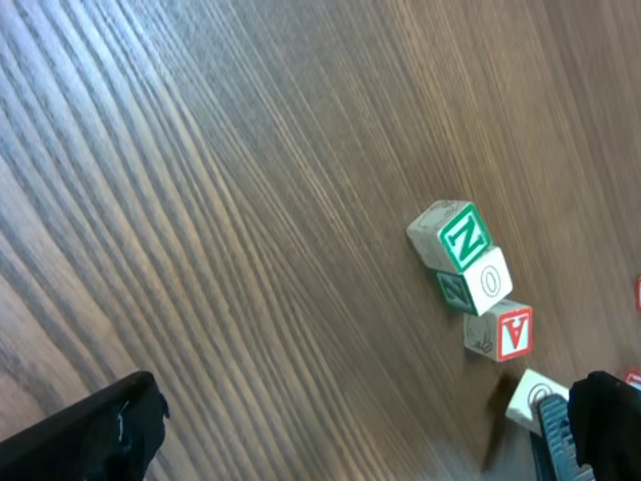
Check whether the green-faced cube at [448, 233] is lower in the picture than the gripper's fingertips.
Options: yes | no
no
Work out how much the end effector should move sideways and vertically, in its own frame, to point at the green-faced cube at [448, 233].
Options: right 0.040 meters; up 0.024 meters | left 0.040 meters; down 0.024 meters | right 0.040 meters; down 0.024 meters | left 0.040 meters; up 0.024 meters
right 0.040 meters; down 0.024 meters
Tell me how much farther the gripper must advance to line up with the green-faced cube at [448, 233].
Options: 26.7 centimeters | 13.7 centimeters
13.7 centimeters
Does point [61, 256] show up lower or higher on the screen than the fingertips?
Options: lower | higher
higher
